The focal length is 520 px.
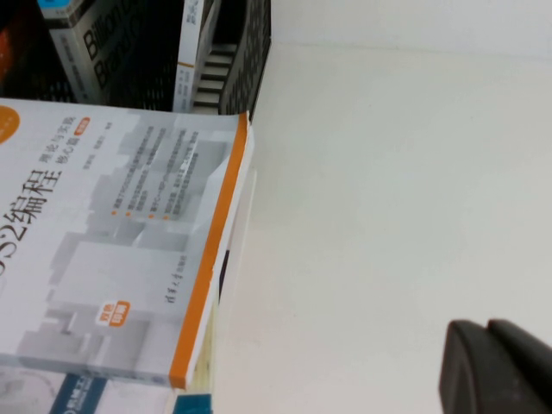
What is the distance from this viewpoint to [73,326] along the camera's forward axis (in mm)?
263

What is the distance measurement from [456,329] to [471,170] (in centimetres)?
38.3

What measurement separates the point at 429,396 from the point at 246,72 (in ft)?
0.960

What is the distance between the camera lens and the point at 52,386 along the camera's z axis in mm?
260

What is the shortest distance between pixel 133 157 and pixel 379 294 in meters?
0.200

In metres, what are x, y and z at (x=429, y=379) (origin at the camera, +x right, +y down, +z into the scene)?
(0.102, 0.107, 0.347)

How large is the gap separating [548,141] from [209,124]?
323mm

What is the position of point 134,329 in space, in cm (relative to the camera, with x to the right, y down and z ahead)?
(-6.9, 5.4, 25.8)

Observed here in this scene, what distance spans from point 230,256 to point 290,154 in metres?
0.123

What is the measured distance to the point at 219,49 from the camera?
431 mm

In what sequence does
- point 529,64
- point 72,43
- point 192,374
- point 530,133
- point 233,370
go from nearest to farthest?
1. point 192,374
2. point 233,370
3. point 72,43
4. point 530,133
5. point 529,64

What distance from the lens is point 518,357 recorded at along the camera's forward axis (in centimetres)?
9.7

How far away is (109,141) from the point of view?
355mm

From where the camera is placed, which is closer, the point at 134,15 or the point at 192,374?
the point at 192,374

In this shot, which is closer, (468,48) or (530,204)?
(530,204)

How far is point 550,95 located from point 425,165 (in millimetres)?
169

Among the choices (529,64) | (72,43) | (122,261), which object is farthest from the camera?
(529,64)

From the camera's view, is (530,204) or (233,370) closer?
(233,370)

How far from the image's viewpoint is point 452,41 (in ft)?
1.853

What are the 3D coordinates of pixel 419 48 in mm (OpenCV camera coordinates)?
(159, -185, 575)

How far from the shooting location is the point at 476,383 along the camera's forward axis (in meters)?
0.090

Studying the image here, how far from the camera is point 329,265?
1.319ft

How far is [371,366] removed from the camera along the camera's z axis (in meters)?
0.353
